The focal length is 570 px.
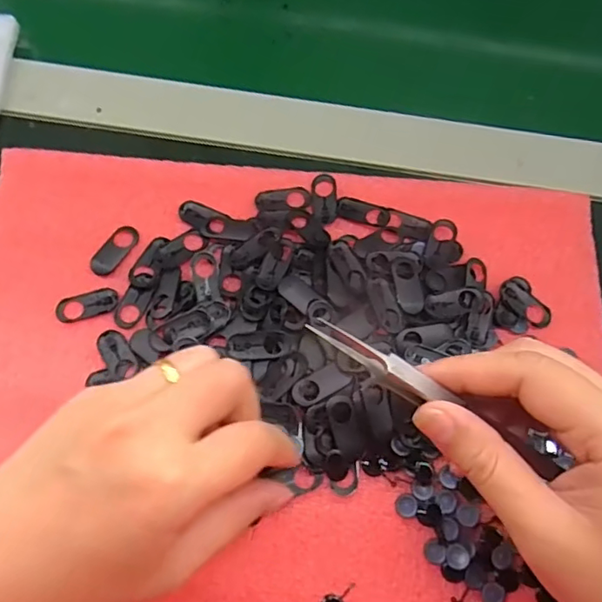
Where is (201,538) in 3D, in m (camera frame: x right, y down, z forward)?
(-0.038, 0.090, 0.215)

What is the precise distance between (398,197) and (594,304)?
12.3 cm

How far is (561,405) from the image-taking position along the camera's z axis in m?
0.19

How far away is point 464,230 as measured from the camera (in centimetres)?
32.1

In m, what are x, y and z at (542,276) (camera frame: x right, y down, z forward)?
(0.135, -0.014, 0.317)

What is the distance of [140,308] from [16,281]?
6.8cm

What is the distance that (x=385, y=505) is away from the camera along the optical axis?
0.27 meters

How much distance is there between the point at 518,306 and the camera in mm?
305

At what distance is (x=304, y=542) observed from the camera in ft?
0.87

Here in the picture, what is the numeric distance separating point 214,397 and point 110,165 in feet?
0.59

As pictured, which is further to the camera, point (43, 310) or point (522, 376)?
point (43, 310)

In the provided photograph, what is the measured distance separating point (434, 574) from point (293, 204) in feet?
0.67

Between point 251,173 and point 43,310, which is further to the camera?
point 251,173

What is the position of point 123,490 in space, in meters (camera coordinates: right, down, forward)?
(-0.056, 0.060, 0.179)

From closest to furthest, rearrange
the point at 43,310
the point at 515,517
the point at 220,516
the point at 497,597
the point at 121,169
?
the point at 515,517 < the point at 220,516 < the point at 497,597 < the point at 43,310 < the point at 121,169

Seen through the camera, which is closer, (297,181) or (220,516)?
(220,516)

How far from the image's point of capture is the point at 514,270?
0.32 meters

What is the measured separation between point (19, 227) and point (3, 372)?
81 mm

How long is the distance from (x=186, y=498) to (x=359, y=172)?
21.7 centimetres

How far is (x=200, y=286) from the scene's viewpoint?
0.987ft

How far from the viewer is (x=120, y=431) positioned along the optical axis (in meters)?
0.19

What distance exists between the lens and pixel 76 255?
30.5 cm

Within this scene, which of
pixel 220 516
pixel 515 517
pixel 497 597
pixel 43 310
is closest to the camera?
pixel 515 517
